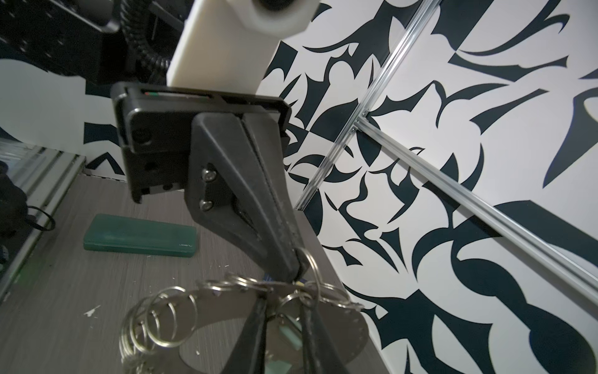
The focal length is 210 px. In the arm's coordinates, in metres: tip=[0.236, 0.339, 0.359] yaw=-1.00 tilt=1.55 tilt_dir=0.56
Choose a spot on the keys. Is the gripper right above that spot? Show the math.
Keys: at (289, 333)
Spot straight below the gripper: (283, 309)
Gap right in the picture ~ -0.004 m
Gap up in the picture ~ -0.018 m
Picture right, in the arm's axes = (cos(yaw), sin(yaw)) = (cos(-1.00), sin(-1.00)) = (0.540, -0.841)
Picture up, in the arm's axes = (-sin(yaw), cos(yaw)) = (0.841, 0.540)
Move = gap right * picture right + gap up * picture up = -0.004 * (0.540, -0.841) + (-0.018) * (0.841, 0.540) = (-0.017, -0.006) m
New position = tip + move = (0.236, 0.339) + (-0.017, -0.006) = (0.219, 0.333) m
Length of the move = sqrt((-0.017)**2 + (-0.006)**2) = 0.018 m
Lined up (within 0.02 m)? 0.018 < 0.02, so yes
